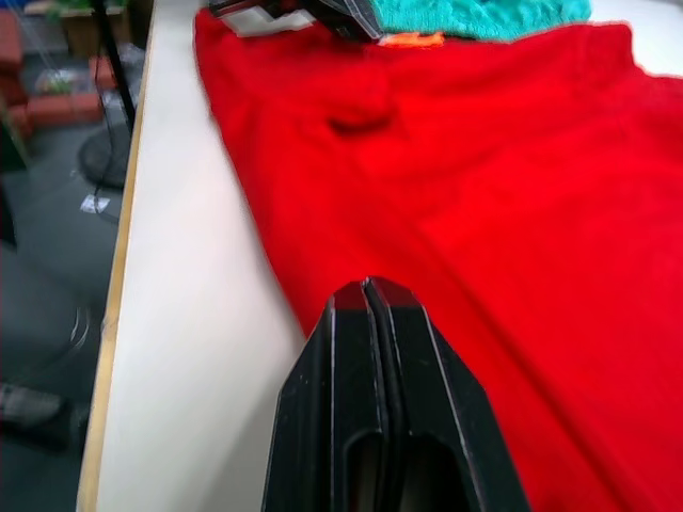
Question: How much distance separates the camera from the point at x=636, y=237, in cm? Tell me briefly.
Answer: From where the picture was taken, the point at x=636, y=237 is about 18.6 centimeters away.

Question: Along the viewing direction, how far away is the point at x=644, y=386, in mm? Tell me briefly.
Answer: The depth of the point at x=644, y=386 is 130 millimeters.

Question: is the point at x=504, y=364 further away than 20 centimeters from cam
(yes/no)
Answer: No.

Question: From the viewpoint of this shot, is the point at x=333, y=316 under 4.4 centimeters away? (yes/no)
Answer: No.

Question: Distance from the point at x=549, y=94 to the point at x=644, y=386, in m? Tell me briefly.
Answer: The Euclidean distance from the point at x=644, y=386 to the point at x=549, y=94 measures 0.193 meters.

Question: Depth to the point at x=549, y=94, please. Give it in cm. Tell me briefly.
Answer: The point at x=549, y=94 lies at roughly 25.8 centimeters from the camera.

